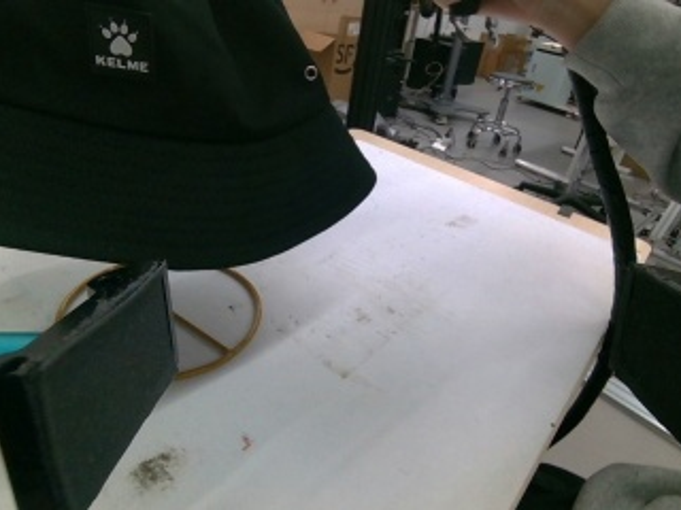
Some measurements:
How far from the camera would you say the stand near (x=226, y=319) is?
approx. 40 centimeters
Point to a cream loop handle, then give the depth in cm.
not in this picture
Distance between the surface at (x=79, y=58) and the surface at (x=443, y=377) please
approx. 33 centimeters
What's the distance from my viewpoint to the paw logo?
approx. 26 centimeters
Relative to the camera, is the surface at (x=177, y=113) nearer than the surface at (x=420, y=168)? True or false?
true
